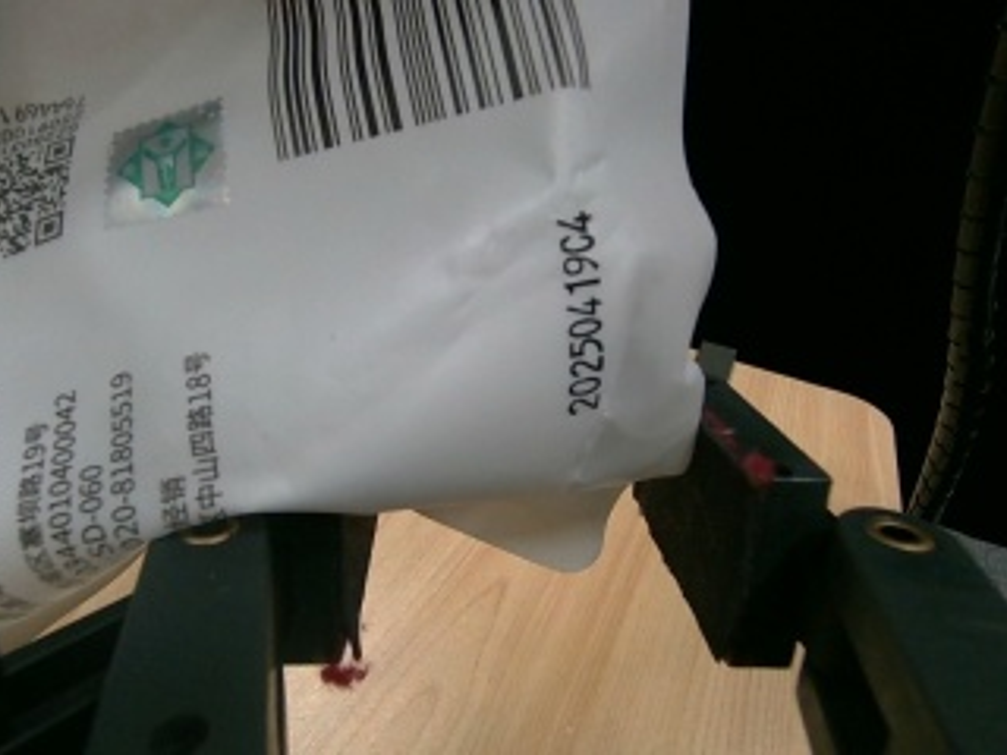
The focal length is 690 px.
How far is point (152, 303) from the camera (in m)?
0.065
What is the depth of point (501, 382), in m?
0.061
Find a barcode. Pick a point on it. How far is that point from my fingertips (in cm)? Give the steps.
Where the fingertips would meet: pixel (502, 423), depth ≈ 11.4 cm
Barcode: pixel (385, 67), depth ≈ 6.4 cm
Ahead = object depth − fingertip depth = 6.4 − 11.4 = -5.0 cm
Right of the fingertips ≈ -1.5 cm
Down from the fingertips ≈ -3.6 cm
Total distance = √(ahead² + right² + down²) = √((-5.0)² + (-1.5)² + (-3.6)²) = 6.3 cm
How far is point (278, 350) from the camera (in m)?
0.062
